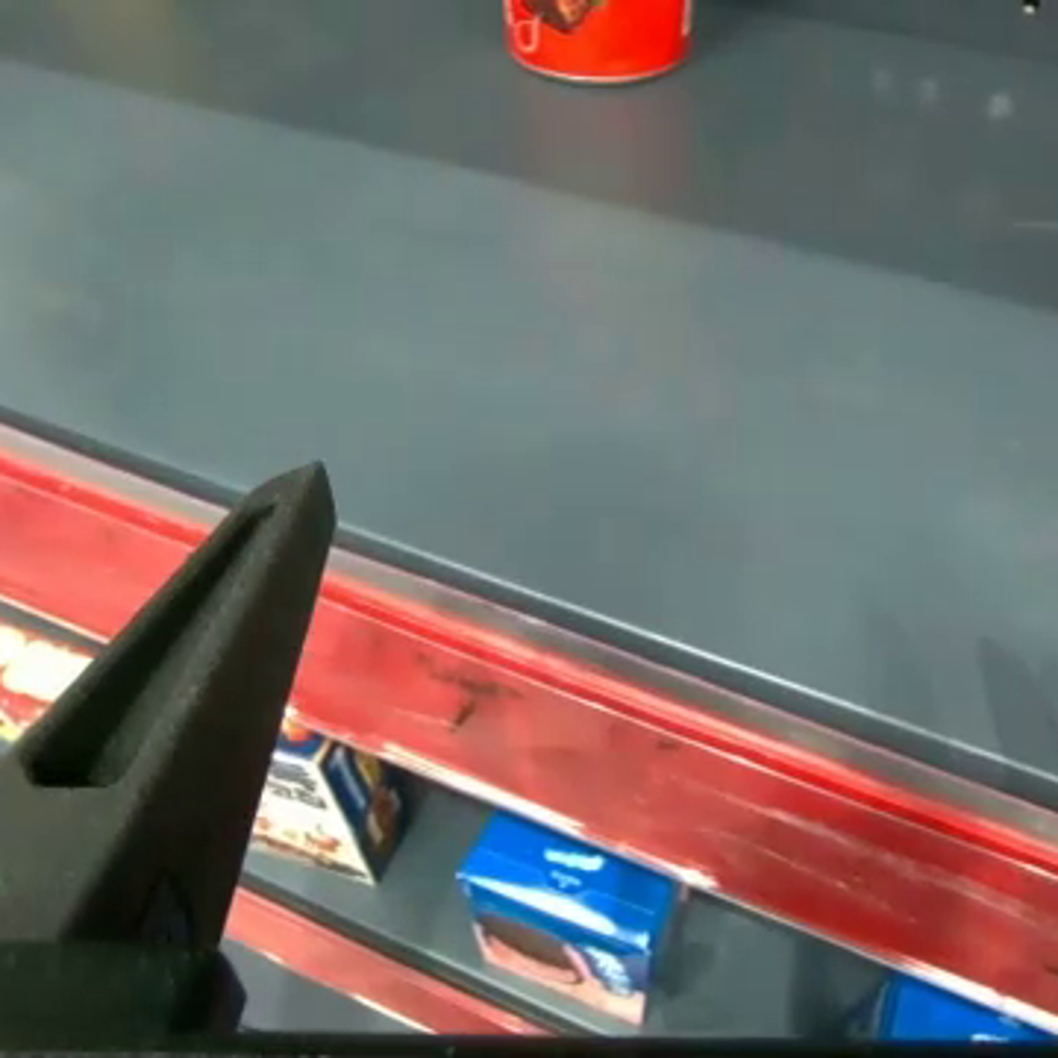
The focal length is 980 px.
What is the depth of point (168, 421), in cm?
20.6
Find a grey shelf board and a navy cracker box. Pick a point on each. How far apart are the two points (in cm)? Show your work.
Grey shelf board: at (712, 336), depth ~ 22.8 cm
Navy cracker box: at (574, 912), depth ~ 40.6 cm
Difference across the image ~ 21.1 cm
Depth difference = 40.6 - 22.8 = 17.8 cm
Total distance = sqrt(difference across the image**2 + depth difference**2) = sqrt(21.1**2 + 17.8**2) = 27.6 cm
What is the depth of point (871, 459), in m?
0.204
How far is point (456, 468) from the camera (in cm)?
20.1
